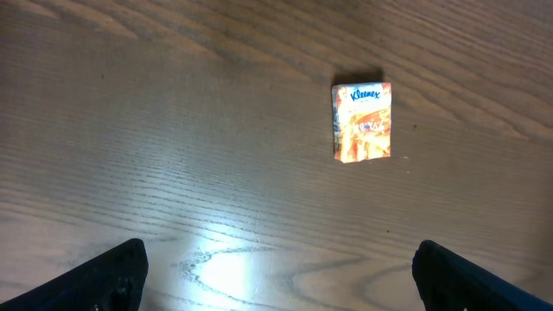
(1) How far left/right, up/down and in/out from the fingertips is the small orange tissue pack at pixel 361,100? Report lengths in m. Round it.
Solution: right: 0.08 / up: 0.00 / forward: 0.19
